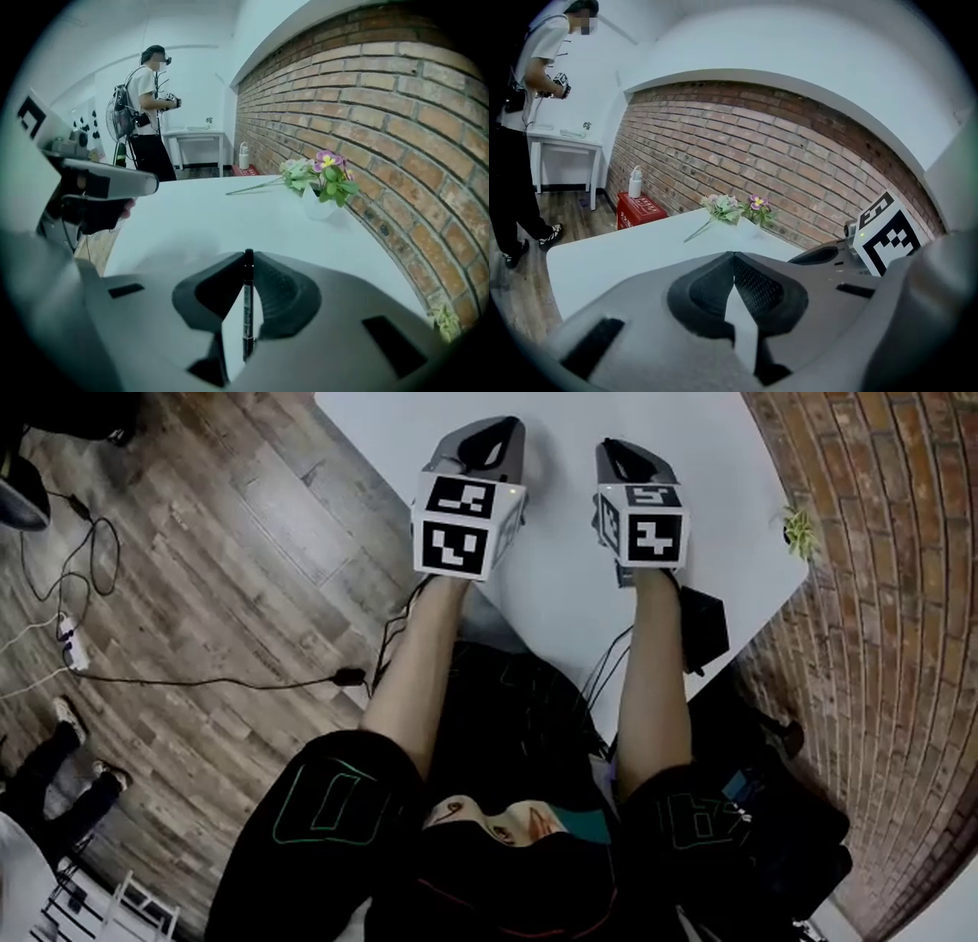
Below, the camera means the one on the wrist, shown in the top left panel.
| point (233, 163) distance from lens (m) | 2.12 |
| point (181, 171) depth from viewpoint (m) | 1.98 |
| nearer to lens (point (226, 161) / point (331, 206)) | point (331, 206) |
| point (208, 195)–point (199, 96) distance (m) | 1.98 |
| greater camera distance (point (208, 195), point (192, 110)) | point (192, 110) |
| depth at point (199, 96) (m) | 1.38 |
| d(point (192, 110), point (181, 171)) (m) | 1.08 |
